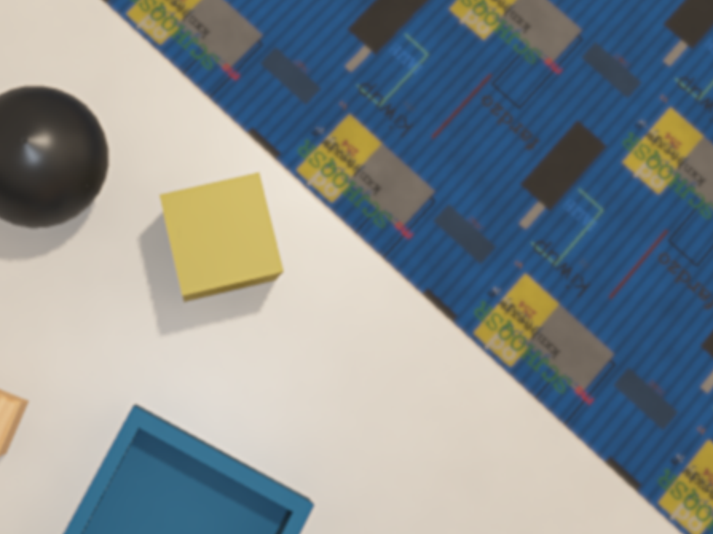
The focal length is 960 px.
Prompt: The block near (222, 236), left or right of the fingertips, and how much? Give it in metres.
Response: 0.017 metres to the left or so.

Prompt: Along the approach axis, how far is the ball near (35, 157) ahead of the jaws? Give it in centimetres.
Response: Something like 24.9 centimetres.

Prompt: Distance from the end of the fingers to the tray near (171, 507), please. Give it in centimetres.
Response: The fingertips are 28.6 centimetres from the tray near (171, 507).

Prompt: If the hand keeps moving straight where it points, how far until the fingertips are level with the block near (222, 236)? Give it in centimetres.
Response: Approximately 25.8 centimetres.

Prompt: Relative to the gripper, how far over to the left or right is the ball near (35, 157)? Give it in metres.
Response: From here, 0.097 metres to the left.

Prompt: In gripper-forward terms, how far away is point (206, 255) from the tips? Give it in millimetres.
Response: Point (206, 255) is 254 millimetres ahead.

